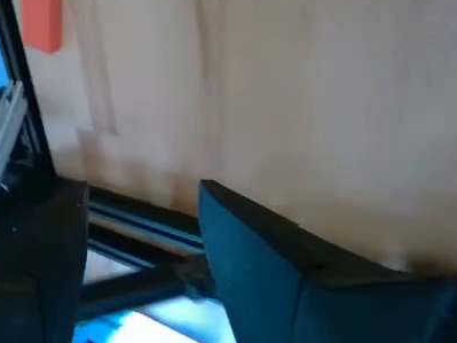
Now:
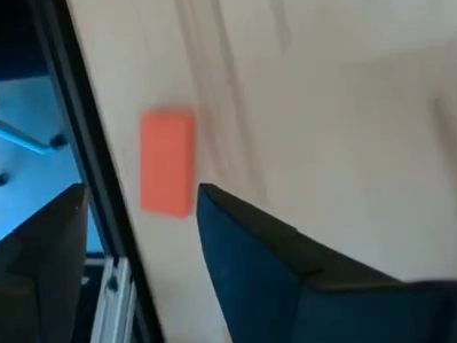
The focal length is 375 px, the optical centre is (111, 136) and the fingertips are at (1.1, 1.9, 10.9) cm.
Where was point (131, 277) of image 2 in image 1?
[24, 93]
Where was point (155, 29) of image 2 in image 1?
out of view
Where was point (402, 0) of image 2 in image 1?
out of view
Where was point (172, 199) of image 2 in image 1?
[44, 38]
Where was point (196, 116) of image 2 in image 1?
out of view
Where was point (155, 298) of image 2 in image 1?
[40, 108]
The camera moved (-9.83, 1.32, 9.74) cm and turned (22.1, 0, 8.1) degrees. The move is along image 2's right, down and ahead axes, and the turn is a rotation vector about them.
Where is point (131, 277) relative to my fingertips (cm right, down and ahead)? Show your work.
Same point in image 1: (24, 93)
Lens distortion: small
Corrected for the turn = (24, 93) rotated by (-22.1, 0, -8.1) degrees = (26, 253)
Disparity in x = 26 - 131 = -105 px
Pixels from centre = 26 - 111 = -85 px
Depth = (focal length · move right - pixels from centre · move ahead) / disparity = (375 · (-9.83) - (-85) · 9.74) / (-105) = (-3686.25 - (-827.9)) / (-105) = -2858.35 / (-105) = 27.2 cm
Right of the camera = (x - centre x) · depth / focal length = (131 - 111) · 27.2 / 375 = 1.5 cm
Down from the camera = (y - centre y) · depth / focal length = (277 - 136) · 27.2 / 375 = 10.2 cm
From the fingertips = (right, down, depth) - fingertips = (1.5, 10.2, 27.2) - (1.1, 1.9, 10.9) = (0.4, 8.3, 16.3) cm
If I closed now, would that point be between the fingertips? no
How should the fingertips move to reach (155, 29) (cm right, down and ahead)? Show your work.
Same point in image 1: out of view, so can't triangulate
Depth ≈ 22.0 cm
Right of the camera = (x - centre x) · depth / focal length = (155 - 111) · 22.0 / 375 = 2.6 cm
Down from the camera = (y - centre y) · depth / focal length = (29 - 136) · 22.0 / 375 = -6.3 cm
From the fingertips = (right, down, depth) - fingertips = (2.6, -6.3, 22.0) - (1.1, 1.9, 10.9) = (1.5, -8.2, 11.1) cm
If I closed now, would that point be between the fingertips? no
